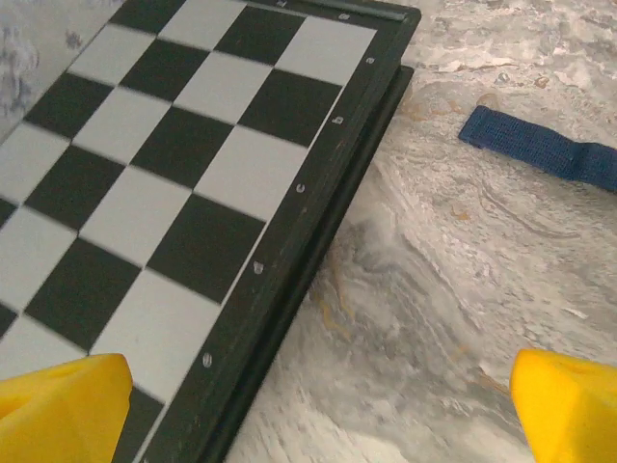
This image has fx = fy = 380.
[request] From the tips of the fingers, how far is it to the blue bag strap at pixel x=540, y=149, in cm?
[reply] 17.4 cm away.
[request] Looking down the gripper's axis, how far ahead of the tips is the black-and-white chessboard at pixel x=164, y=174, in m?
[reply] 0.105 m more.
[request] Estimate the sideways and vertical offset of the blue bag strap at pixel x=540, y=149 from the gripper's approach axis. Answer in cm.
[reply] Go 11.6 cm to the right and 2.6 cm up.
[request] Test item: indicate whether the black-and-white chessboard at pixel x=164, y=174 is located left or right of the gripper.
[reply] Left, that's it.
